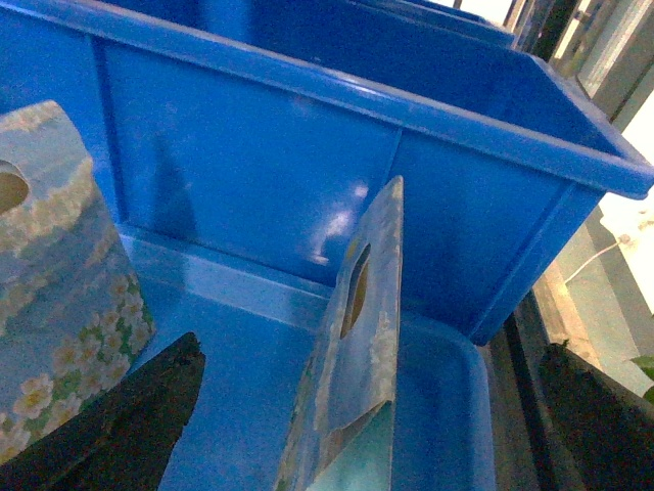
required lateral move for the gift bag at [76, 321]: left
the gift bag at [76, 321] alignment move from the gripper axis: left: 14.0 cm, down: 6.2 cm
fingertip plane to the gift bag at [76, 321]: 8.0 cm
